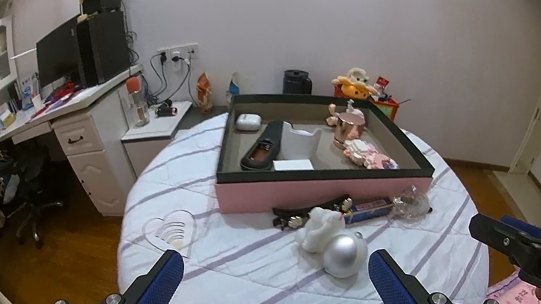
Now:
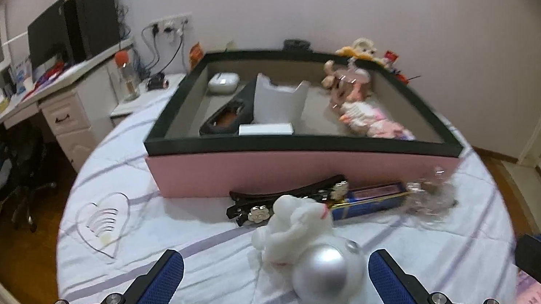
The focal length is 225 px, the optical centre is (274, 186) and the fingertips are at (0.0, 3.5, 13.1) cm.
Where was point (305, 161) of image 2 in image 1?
[323, 186]
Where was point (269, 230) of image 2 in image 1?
[307, 229]
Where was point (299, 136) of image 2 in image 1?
[318, 170]
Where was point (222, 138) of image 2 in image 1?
[265, 172]
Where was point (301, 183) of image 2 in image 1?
[320, 200]
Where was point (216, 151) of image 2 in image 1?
[262, 181]
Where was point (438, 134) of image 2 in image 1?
[415, 161]
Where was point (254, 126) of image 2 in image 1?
[283, 162]
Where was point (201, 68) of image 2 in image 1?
[231, 110]
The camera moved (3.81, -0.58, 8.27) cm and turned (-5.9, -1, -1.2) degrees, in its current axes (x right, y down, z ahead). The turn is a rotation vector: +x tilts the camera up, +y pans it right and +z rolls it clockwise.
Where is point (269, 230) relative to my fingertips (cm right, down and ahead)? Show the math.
Same point in image 1: (307, 229)
Lens distortion: small
Without the rotation = (307, 229) rotated by (5.9, 1, 1.2) degrees = (310, 206)
Shift in x = 310 - 269 = 41 px
Pixels from centre = 310 - 274 = 36 px
Depth = (focal length * move right - pixels from centre * move ahead) / shift = (225 * 3.81 - 36 * 8.27) / 41 = (857.25 - 297.72) / 41 = 559.53 / 41 = 13.6 cm
Right of the camera = (x - centre x) * depth / focal length = (269 - 274) * 13.6 / 225 = -0.3 cm
Down from the camera = (y - centre y) * depth / focal length = (230 - 186) * 13.6 / 225 = 2.7 cm
From the fingertips = (right, down, depth) - fingertips = (-0.3, 2.7, 13.6) - (0.0, 3.5, 13.1) = (-0.3, -0.8, 0.5) cm
Between the fingers? maybe
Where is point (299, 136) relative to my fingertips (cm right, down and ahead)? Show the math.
Same point in image 1: (318, 170)
Lens distortion: too large to triangulate
Depth by eye ~ 14.4 cm
Right of the camera = (x - centre x) * depth / focal length = (299 - 274) * 14.4 / 225 = 1.6 cm
Down from the camera = (y - centre y) * depth / focal length = (136 - 186) * 14.4 / 225 = -3.2 cm
From the fingertips = (right, down, depth) - fingertips = (1.6, -3.2, 14.4) - (0.0, 3.5, 13.1) = (1.6, -6.7, 1.3) cm
Between the fingers? no
